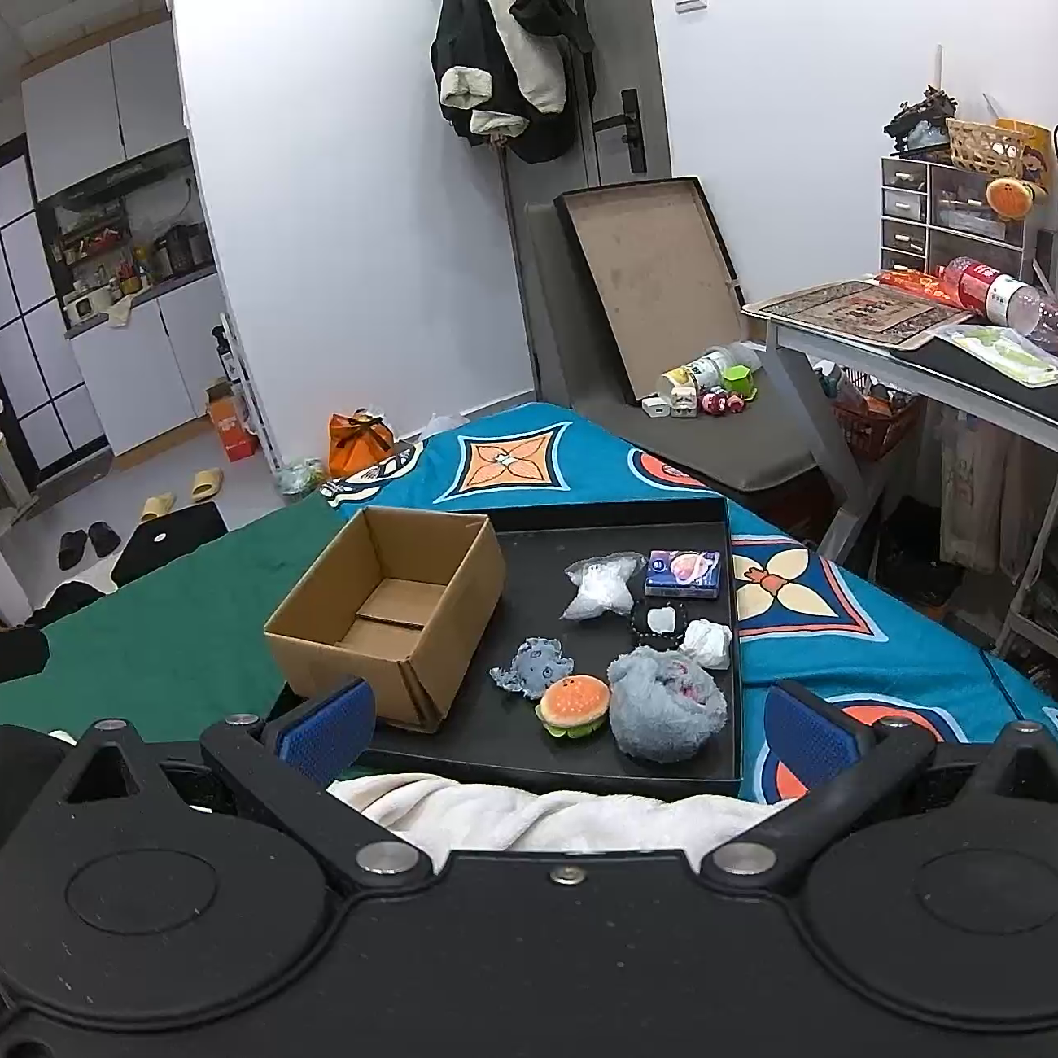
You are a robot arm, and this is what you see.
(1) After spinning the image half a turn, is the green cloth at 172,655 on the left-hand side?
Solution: no
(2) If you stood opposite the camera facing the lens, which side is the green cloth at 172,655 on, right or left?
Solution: right
